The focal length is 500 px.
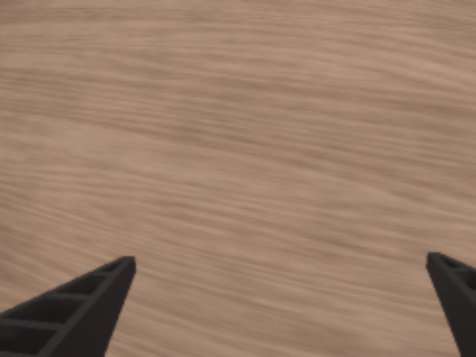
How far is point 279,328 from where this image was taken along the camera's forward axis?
0.266 m

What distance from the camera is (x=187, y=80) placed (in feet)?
1.301

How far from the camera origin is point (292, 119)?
1.152 ft

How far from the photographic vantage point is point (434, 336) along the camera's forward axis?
245 mm

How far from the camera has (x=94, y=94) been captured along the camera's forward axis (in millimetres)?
411

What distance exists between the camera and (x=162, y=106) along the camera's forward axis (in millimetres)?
385

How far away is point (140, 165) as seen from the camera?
1.161ft
